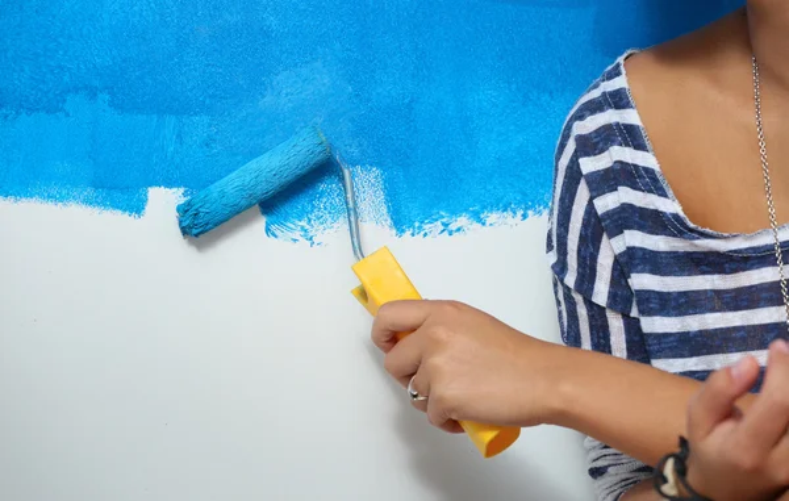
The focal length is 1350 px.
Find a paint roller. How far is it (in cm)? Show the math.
Pixel: (366, 268)
Edge pixels: (242, 166), (518, 429)
Apparent span = √((518 - 242)² + (429 - 166)²) = 381 px
Physical span ≈ 22.8 cm
Depth = focal length × physical span / apparent span = 1350 × 22.8 / 381 = 80.8 cm
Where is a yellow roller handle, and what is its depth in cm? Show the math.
Pixel: (397, 289)
Edge pixels: (366, 258), (500, 450)
Apparent span = √((500 - 366)² + (450 - 258)²) = 234 px
Physical span ≈ 13.1 cm
Depth = focal length × physical span / apparent span = 1350 × 13.1 / 234 = 75.6 cm
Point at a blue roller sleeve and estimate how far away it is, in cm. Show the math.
Pixel: (254, 182)
Edge pixels: (179, 225), (325, 140)
Apparent span = √((325 - 179)² + (225 - 140)²) = 169 px
Physical span ≈ 10.1 cm
Depth = focal length × physical span / apparent span = 1350 × 10.1 / 169 = 80.7 cm
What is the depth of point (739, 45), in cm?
77.8
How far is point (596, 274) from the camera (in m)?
0.770
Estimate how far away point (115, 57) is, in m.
0.819
